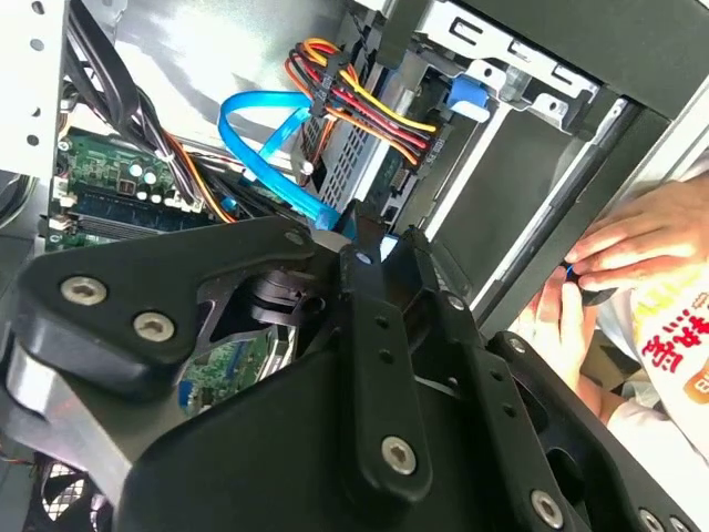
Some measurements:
Query: how much further is point <639, 210> than point <304, 395> from the cam
[cm]
Result: About 34 cm
Query: Between point <324, 451> and point <271, 193>, what's the distance (cm)?
Result: About 23 cm
Query: So which is further, point <270, 245> or point <117, 226>?
Result: Point <117, 226>
